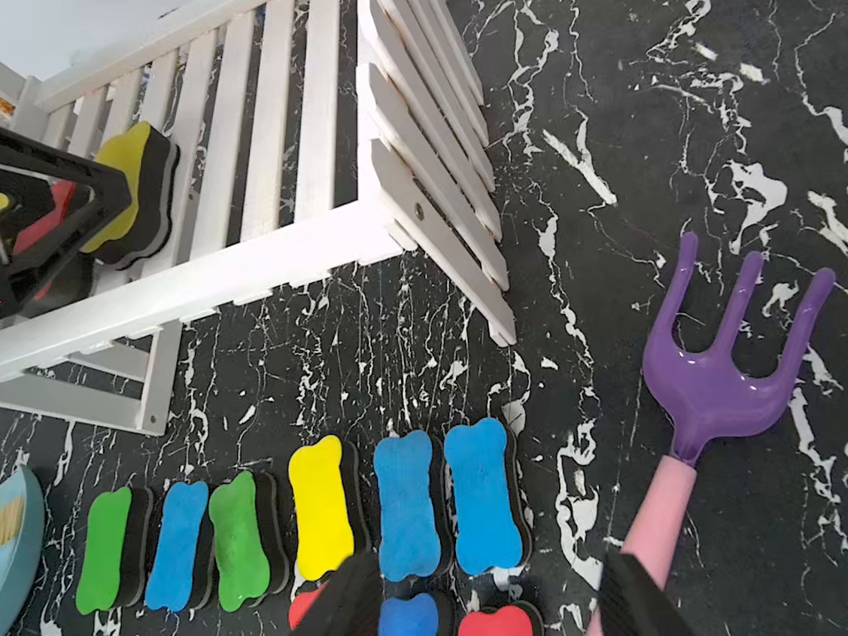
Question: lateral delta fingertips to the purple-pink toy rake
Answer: Right: 110 mm.

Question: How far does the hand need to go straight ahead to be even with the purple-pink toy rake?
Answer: 140 mm.

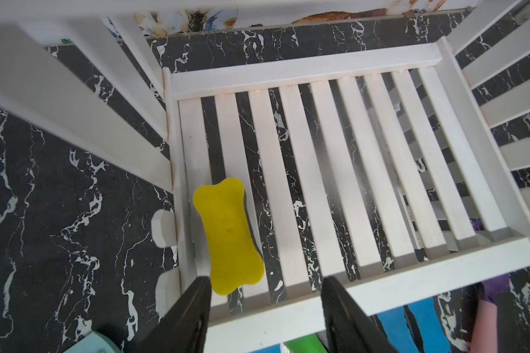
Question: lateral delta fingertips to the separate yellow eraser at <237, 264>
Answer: Left: 20 mm.

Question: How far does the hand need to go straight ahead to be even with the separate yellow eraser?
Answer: 31 mm.

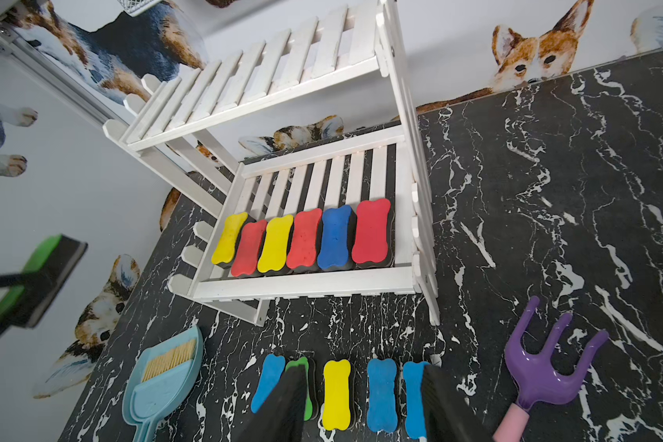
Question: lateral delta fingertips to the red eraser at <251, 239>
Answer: Left: 142 mm.

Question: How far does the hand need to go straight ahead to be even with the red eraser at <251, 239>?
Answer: 224 mm.

